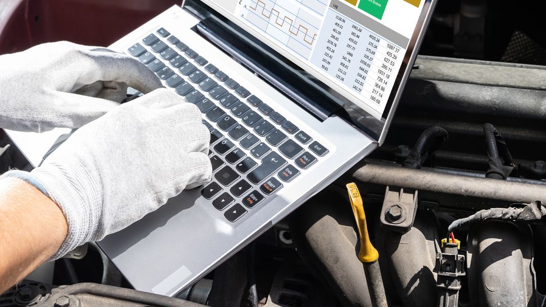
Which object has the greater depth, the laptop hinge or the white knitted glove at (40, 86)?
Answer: the laptop hinge
